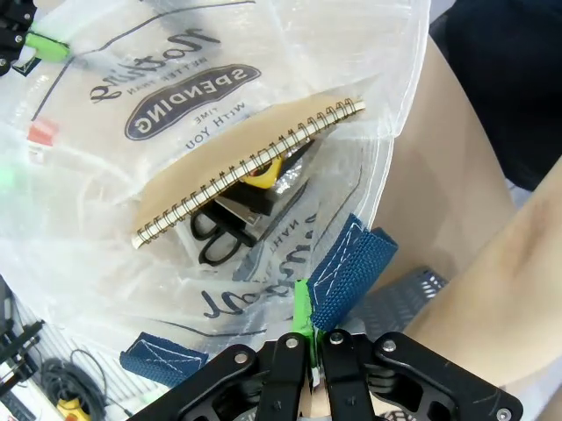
More than 0.67 meters between the camera and pixel (248, 213)? True or false?
=> False.
Depth to pixel (330, 362), please.
=> From the viewpoint of this photo, pixel (330, 362) is 0.089 meters away.
Find out if pixel (54, 51) is farther than 0.089 meters from the camera
True or false?
=> True.
How far does pixel (429, 39) lie from the point of view of this shot?
=> Along the camera's viewing axis, pixel (429, 39) is 0.330 meters out.
What's the distance to pixel (407, 137) from the camera position?
=> Seen from the camera, pixel (407, 137) lies at a depth of 0.355 meters.
Would pixel (54, 336) be farther from the viewpoint than pixel (412, 139)? True or false?
=> True.
